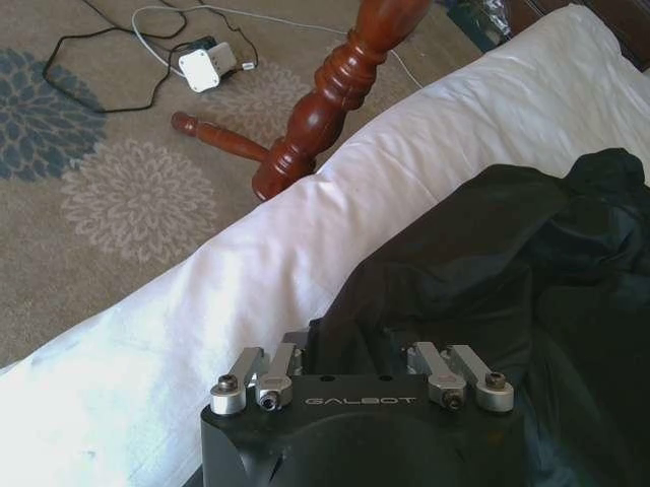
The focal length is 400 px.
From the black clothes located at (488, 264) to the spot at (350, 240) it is 10.1 centimeters.
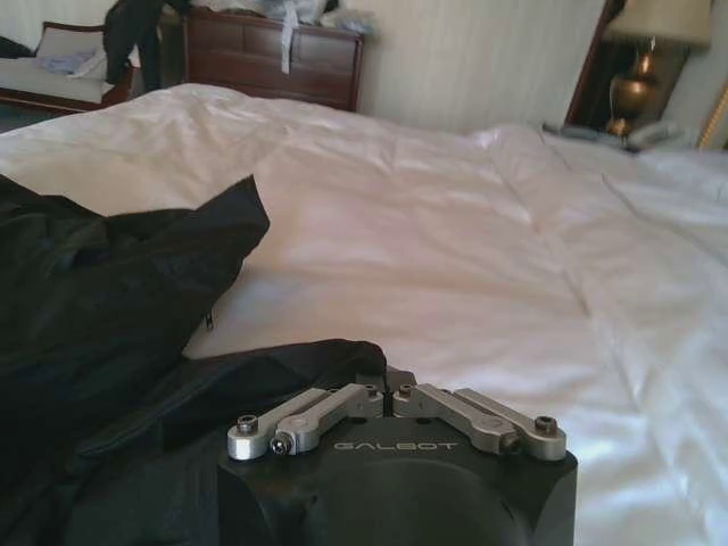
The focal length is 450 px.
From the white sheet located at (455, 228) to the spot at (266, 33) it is 263.5 centimeters.
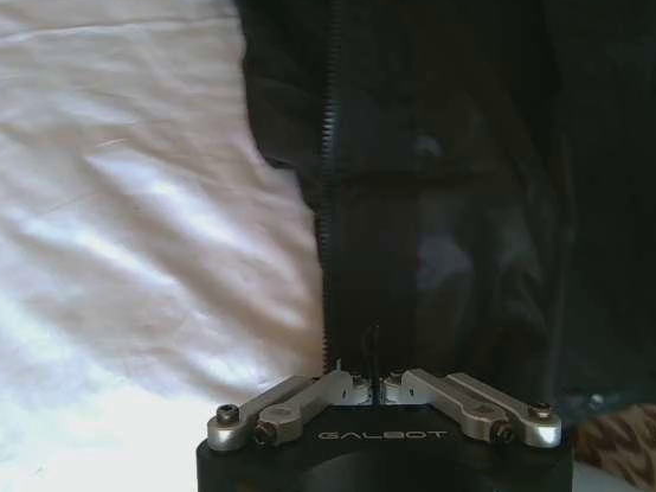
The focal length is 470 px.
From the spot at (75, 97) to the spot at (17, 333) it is 15.4 centimeters.
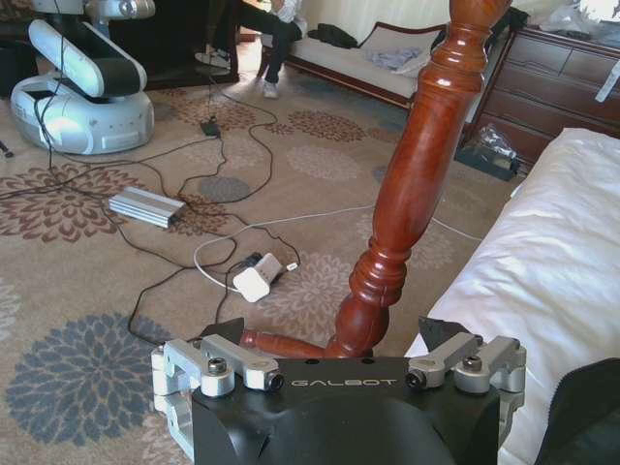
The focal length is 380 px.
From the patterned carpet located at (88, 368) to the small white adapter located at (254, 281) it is 49.7 centimeters.
